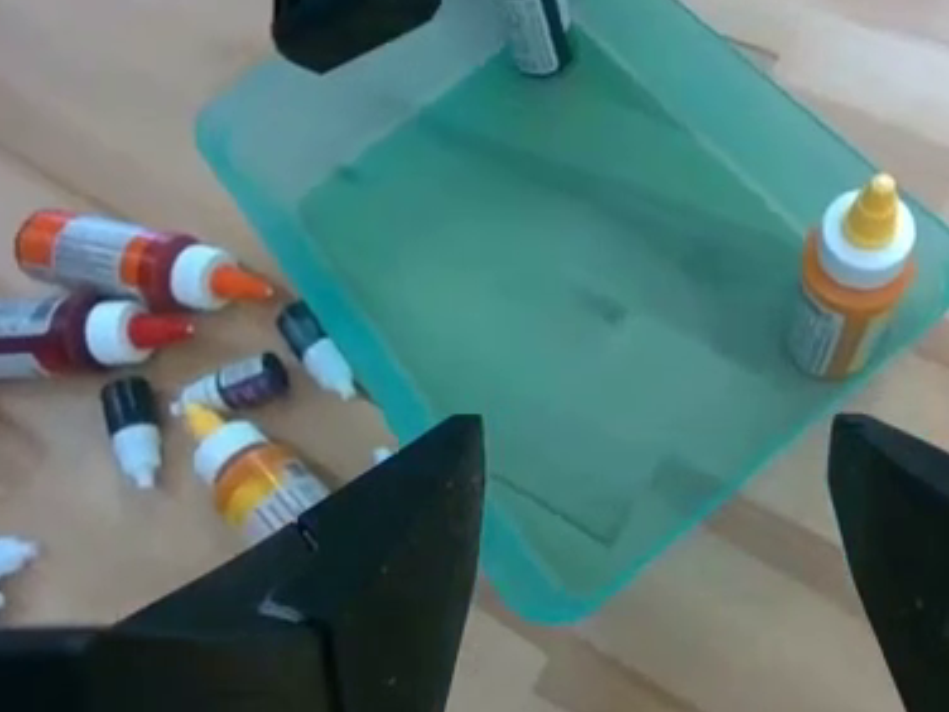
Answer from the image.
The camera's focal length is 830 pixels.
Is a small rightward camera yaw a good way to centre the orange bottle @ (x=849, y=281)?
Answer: yes
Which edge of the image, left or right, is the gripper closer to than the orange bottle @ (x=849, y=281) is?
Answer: left
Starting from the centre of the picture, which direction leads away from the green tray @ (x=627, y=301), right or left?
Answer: left
